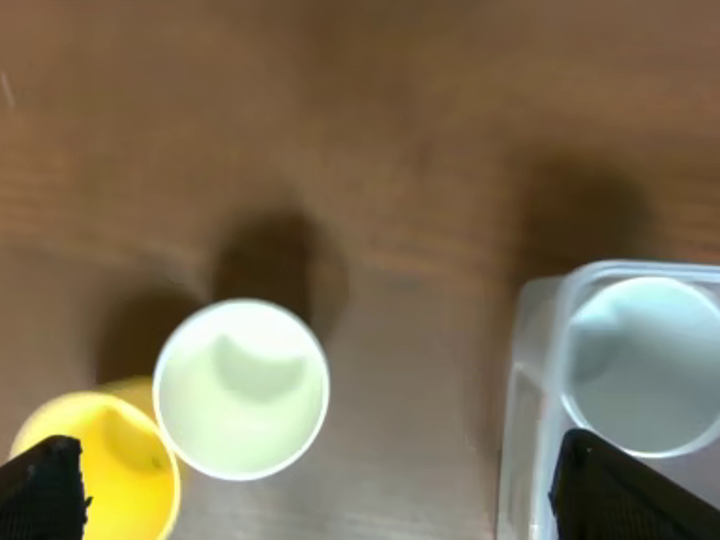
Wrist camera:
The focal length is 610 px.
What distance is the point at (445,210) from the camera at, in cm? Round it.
It's about 35 centimetres away.

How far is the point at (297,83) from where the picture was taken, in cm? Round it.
34 centimetres or so.

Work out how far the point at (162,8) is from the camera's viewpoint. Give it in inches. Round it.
Looks like 13 inches.

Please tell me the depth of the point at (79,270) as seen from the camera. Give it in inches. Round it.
Looks like 13 inches.

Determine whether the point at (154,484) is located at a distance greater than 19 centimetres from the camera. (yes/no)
yes

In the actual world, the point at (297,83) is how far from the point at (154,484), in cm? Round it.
Estimated: 23 centimetres.

